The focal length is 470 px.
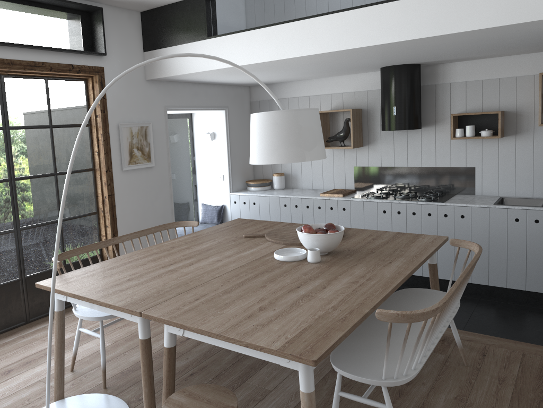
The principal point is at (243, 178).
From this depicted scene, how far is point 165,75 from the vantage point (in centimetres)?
477

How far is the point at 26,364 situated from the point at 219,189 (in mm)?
3373

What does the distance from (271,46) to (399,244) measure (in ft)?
6.42

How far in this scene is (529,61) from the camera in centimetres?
453

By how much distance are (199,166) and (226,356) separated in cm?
347

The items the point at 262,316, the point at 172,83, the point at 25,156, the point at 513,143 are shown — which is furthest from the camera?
the point at 172,83

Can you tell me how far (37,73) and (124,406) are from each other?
2.82 meters

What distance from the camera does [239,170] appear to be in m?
6.33

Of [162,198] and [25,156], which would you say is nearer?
[25,156]

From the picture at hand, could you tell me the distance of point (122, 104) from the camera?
471cm

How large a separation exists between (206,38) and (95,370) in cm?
296

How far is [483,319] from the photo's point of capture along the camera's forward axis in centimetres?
400

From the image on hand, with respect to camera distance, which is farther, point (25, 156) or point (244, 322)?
point (25, 156)

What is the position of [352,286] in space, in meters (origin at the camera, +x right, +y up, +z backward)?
(0.57, -0.56, -2.44)

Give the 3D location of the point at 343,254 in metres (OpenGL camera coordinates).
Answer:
(0.64, -0.49, -3.03)

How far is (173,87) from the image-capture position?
208 inches

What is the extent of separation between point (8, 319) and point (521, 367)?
3.88 meters

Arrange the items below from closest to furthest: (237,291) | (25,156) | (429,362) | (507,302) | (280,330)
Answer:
(280,330)
(237,291)
(429,362)
(25,156)
(507,302)

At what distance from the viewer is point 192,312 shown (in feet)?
7.25

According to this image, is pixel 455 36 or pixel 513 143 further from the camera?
pixel 513 143

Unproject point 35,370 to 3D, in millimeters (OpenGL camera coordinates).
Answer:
(-1456, -1335, -3279)

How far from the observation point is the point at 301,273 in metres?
2.69

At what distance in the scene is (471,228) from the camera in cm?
448
